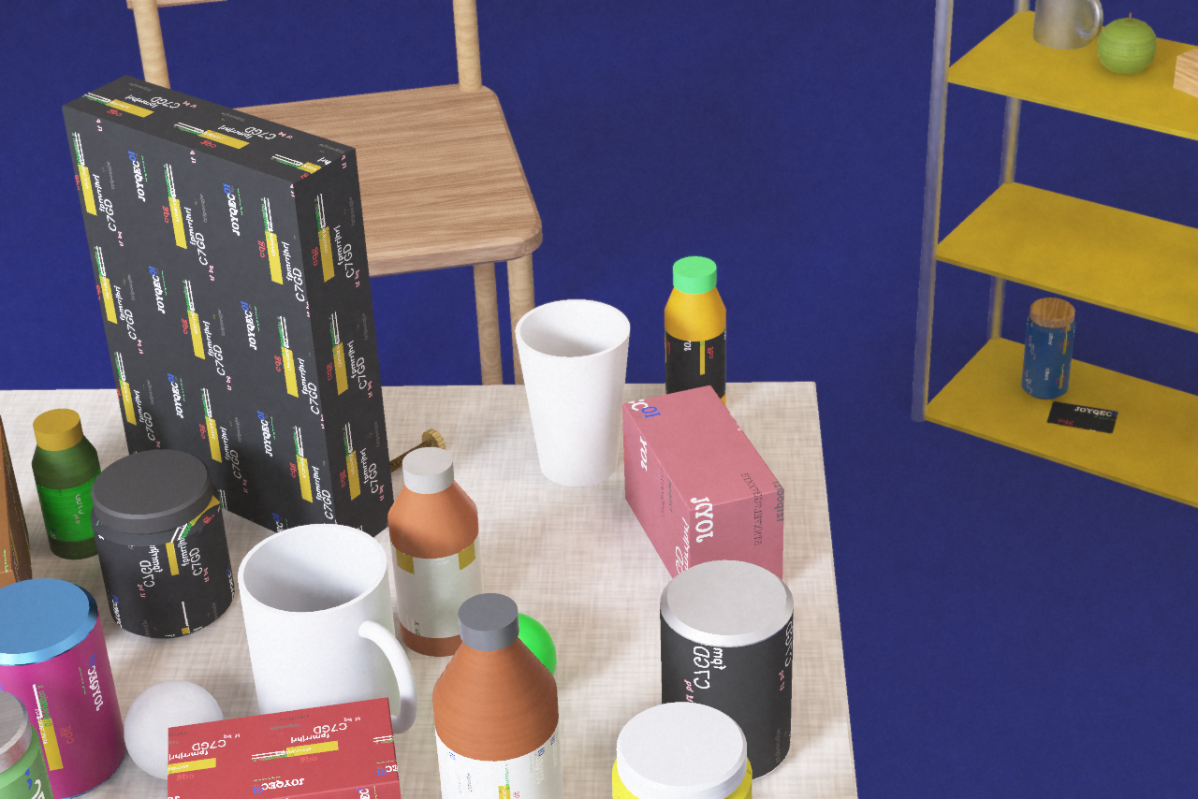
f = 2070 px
Which is the far one, the box at pixel (236,300) or the surface at (838,353)?
Answer: The surface at (838,353).
What depth does the camera see the ball at pixel (162,716) at?
Answer: Around 1.16 metres.
What depth does the camera see the bottle at pixel (695,329) at?
Answer: Around 1.44 metres.
How far off is the cup at pixel (575,386) from whoever took this picture?
Answer: Around 1.37 metres.
what is distance of the surface at (328,264) to the camera
Answer: Around 1.25 metres.
I'd like the distance from the camera to the surface at (717,699).
Answer: Around 1.14 metres.
Where along the depth axis is the surface at (292,375), counting from the camera?
Answer: Around 1.29 metres.
